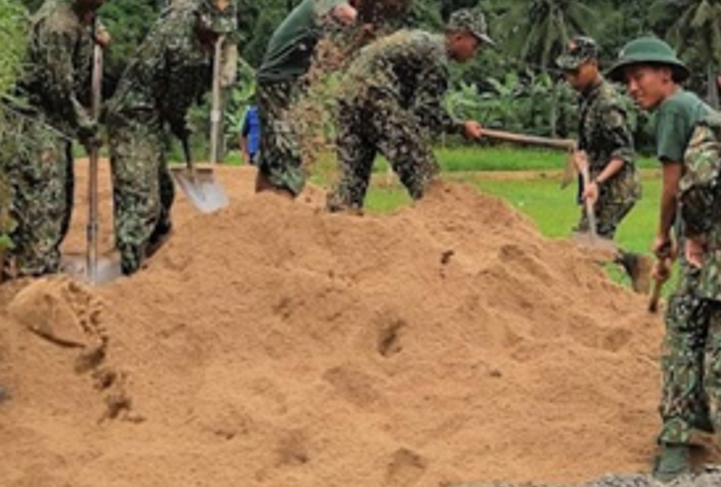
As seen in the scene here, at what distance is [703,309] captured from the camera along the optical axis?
16.1 ft

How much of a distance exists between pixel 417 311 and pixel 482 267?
0.84m

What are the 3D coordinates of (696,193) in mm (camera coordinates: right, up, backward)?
(1274, 189, -4811)

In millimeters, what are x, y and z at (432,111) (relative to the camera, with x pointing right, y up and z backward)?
(436, 792, -7647)

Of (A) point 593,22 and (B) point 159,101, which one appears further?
(A) point 593,22

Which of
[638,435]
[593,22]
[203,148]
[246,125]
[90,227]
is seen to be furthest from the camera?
[593,22]

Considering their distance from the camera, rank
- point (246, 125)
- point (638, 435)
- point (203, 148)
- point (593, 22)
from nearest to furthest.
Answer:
point (638, 435) → point (246, 125) → point (203, 148) → point (593, 22)

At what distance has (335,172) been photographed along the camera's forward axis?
7.91 meters

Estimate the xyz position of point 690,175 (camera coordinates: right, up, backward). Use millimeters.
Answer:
(1253, 259, -4802)

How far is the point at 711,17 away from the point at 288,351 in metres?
35.5

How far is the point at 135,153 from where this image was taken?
7.24 meters

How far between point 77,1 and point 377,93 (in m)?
1.76

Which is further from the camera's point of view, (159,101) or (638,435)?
(159,101)

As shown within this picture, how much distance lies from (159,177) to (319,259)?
1.40m

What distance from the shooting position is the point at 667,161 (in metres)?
5.23

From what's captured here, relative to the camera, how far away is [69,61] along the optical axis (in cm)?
701

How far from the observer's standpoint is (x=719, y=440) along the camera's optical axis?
15.8 ft

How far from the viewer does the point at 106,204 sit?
10.3 m

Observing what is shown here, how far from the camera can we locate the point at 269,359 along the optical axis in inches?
230

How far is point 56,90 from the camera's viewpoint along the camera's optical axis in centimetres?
698

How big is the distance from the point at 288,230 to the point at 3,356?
1.63m

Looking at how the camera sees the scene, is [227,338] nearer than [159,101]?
Yes

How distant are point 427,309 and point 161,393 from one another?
1313 millimetres
